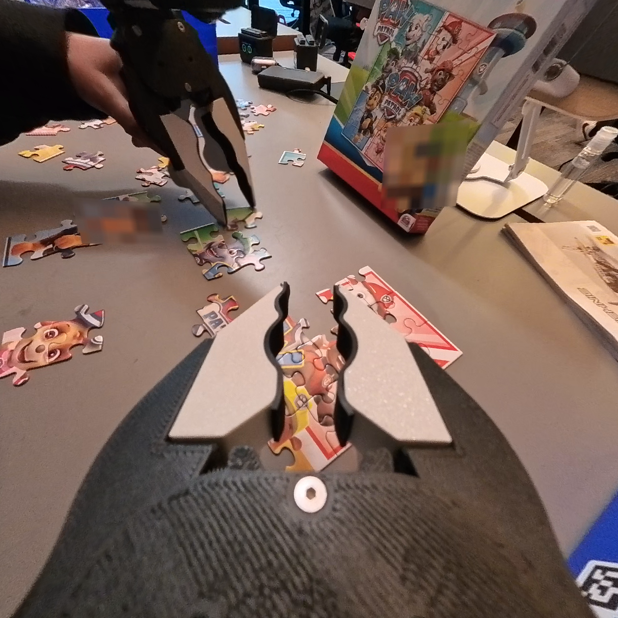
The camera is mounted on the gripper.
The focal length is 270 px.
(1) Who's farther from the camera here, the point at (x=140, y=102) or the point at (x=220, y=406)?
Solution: the point at (x=140, y=102)
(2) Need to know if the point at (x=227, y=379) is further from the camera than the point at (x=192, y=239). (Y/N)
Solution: N
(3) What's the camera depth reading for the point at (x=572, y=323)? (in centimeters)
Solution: about 24.4 centimetres
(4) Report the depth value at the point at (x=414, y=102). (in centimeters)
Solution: about 25.8 centimetres
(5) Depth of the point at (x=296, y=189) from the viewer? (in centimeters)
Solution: about 34.8 centimetres
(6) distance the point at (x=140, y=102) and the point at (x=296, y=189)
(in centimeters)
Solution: about 17.9 centimetres
